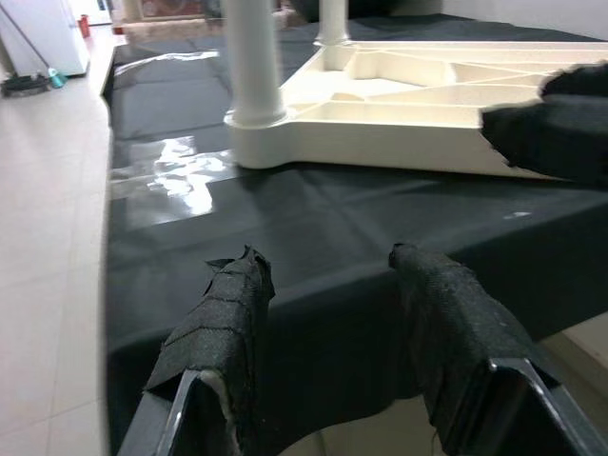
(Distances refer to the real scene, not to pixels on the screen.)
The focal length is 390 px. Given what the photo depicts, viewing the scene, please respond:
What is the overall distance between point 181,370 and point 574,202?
273 mm

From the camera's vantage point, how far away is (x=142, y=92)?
20.03 inches

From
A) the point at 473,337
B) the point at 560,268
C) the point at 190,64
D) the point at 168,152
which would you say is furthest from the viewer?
the point at 190,64

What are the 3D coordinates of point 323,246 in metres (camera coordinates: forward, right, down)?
(0.224, 0.011, 0.011)

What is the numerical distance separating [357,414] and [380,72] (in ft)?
1.429

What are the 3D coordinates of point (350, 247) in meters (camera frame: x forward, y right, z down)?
(0.222, 0.027, 0.011)

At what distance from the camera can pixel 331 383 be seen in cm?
21.0

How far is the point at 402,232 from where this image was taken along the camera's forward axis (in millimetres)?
230

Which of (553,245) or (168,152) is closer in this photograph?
(553,245)

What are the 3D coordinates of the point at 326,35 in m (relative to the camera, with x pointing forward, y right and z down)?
(0.548, 0.032, -0.274)

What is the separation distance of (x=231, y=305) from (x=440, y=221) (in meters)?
0.192

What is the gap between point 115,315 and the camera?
7.41 inches

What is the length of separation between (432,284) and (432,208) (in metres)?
0.184

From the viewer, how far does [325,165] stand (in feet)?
1.027

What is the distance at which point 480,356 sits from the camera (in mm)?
60

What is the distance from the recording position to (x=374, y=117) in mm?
332

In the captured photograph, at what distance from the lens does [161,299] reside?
0.193 metres

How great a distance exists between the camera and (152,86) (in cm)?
53.3

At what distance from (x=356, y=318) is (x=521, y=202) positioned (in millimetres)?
142

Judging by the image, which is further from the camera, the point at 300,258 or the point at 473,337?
the point at 300,258

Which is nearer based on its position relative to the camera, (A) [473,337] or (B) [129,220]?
(A) [473,337]

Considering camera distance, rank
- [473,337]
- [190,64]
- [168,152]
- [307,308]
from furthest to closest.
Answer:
[190,64]
[168,152]
[307,308]
[473,337]

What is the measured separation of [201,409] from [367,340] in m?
0.158
